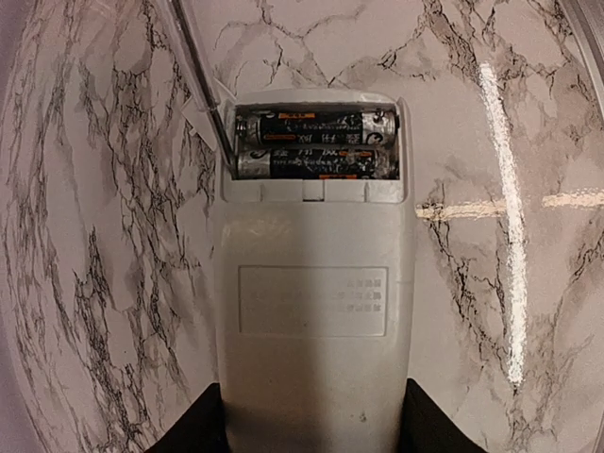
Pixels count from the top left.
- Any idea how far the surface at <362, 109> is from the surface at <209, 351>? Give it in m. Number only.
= 0.184
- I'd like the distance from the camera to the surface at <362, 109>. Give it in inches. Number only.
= 3.2
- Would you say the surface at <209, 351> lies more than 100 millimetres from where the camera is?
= Yes
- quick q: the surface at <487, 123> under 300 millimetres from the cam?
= Yes
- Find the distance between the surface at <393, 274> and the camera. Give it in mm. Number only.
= 78
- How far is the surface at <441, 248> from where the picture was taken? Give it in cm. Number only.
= 15.6
